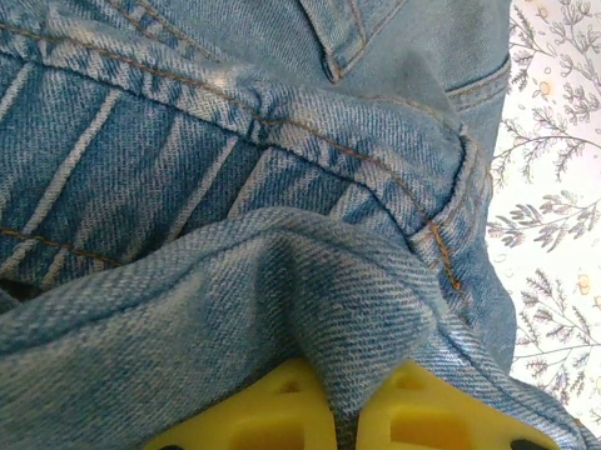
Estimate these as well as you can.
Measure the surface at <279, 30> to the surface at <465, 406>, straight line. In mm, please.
136 mm
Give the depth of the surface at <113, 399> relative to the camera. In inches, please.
3.1 in
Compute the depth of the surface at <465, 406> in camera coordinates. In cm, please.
7.2 cm
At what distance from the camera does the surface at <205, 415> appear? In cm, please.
7.5 cm
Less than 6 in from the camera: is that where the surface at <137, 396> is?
yep
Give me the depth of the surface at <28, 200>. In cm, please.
11.4 cm
